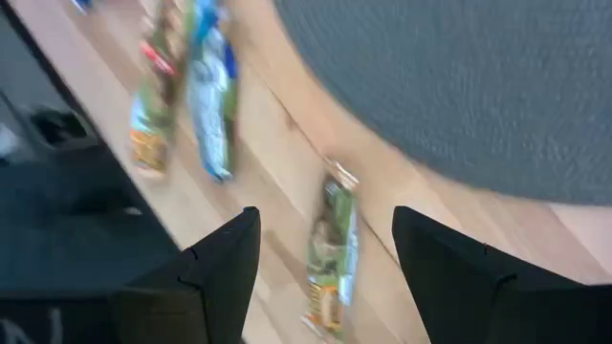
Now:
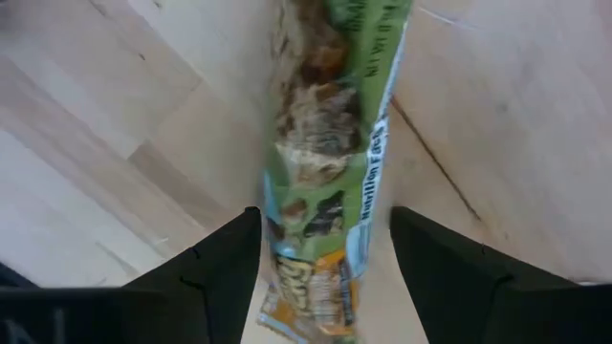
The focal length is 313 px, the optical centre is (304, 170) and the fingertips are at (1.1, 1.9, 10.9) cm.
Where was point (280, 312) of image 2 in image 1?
[313, 318]
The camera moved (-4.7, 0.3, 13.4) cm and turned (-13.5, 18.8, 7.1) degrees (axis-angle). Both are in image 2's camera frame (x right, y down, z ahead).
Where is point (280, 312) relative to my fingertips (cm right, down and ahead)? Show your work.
In image 1: (313, 318)
Lens distortion: small
Without the rotation = (313, 318) rotated by (13.5, -18.8, -7.1) degrees = (224, 243)
Parallax in y = 243 − 312 = -69 px
Pixels from centre = 243 − 170 = 73 px
Depth = (focal length × move down − pixels from centre × move ahead) ÷ parallax = (313 × 0.3 − 73 × 13.4) ÷ (-69) = (93.9 − 978.2) ÷ (-69) = -884.3 ÷ (-69) = 12.8 cm
Right of the camera = (x − centre x) × depth ÷ focal length = (280 − 304) × 12.8 ÷ 313 = -1.0 cm
Down from the camera = (y − centre y) × depth ÷ focal length = (312 − 170) × 12.8 ÷ 313 = 5.8 cm
Offset = (right, down, depth) − fingertips = (-1.0, 5.8, 12.8) − (1.1, 1.9, 10.9) = (-2.1, 3.9, 1.9) cm
Between the fingers? no
